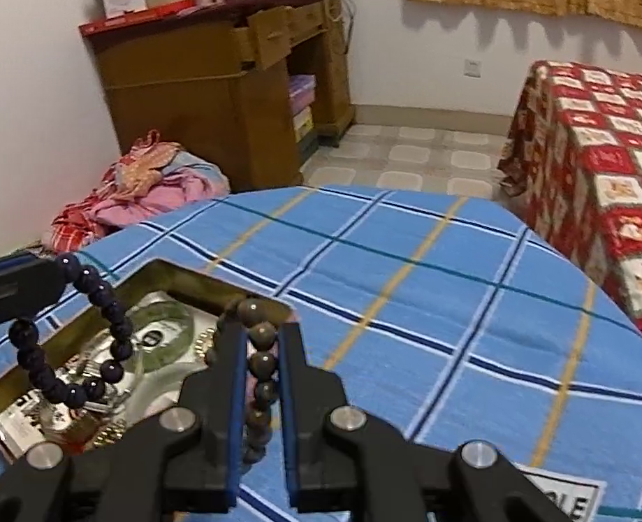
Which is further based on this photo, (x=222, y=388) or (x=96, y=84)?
(x=96, y=84)

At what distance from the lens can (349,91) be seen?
7.177 ft

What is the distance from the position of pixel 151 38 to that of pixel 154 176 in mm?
438

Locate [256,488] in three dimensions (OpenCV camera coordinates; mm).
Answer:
(-33, 133, 223)

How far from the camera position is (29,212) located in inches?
43.39

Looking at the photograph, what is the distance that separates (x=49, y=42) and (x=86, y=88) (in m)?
0.225

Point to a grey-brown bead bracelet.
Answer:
(261, 373)

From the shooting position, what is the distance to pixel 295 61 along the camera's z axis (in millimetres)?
1787

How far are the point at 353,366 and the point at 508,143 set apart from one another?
1319 mm

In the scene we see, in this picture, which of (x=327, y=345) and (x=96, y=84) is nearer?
(x=327, y=345)

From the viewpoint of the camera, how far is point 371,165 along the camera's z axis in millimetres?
1892

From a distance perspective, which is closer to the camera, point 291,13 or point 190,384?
point 190,384

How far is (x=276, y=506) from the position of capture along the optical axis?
0.698 ft

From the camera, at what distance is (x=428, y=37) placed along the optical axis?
1894 millimetres

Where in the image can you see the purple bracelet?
[100, 345]

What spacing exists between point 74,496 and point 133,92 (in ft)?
4.805

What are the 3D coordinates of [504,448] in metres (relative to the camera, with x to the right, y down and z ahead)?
(0.113, 0.113, 0.224)

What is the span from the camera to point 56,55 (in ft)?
3.465

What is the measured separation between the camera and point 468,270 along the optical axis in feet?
1.142
